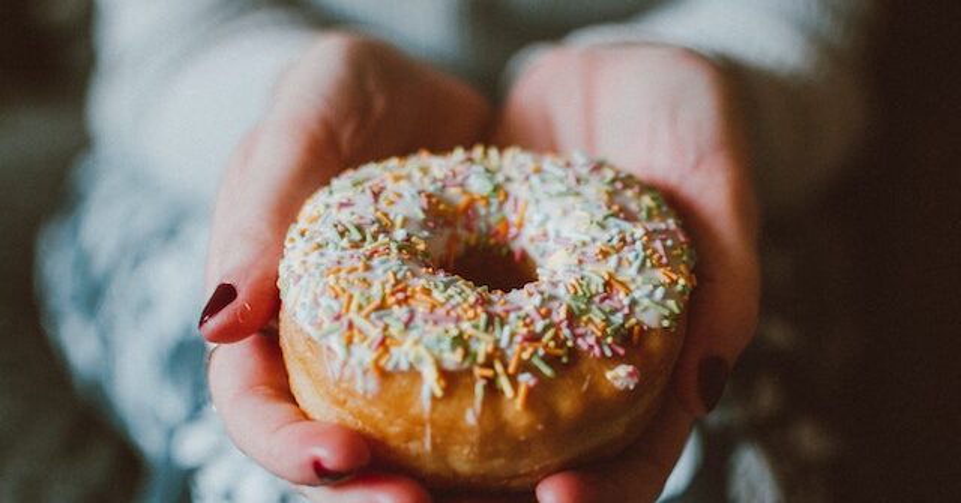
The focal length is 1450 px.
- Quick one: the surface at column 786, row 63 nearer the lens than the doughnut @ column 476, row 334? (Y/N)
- N
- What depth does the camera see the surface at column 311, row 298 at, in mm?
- 317 millimetres
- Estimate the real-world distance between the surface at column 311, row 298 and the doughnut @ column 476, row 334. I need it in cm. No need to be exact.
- 4 centimetres
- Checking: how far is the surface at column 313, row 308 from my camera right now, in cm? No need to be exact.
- 32 centimetres
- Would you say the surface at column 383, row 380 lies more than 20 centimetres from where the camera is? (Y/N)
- Y
